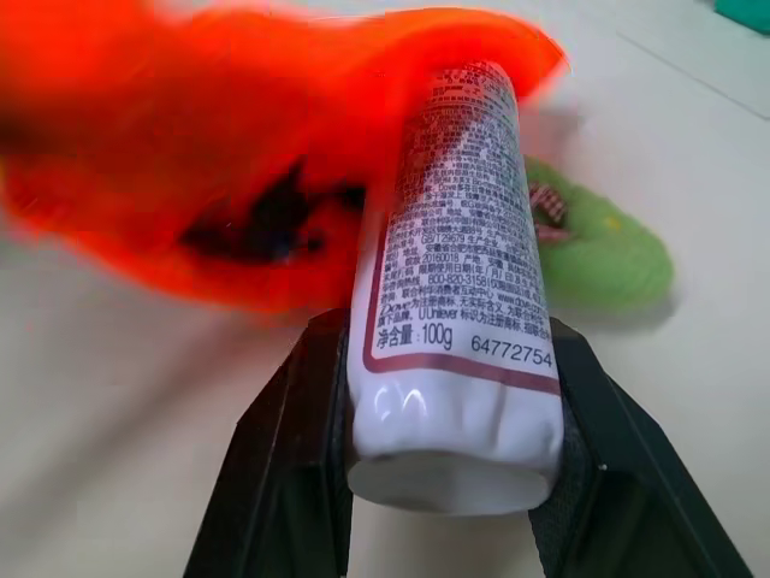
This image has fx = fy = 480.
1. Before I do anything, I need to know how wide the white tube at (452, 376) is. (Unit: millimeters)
28 mm
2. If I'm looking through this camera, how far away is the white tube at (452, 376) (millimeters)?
59 mm
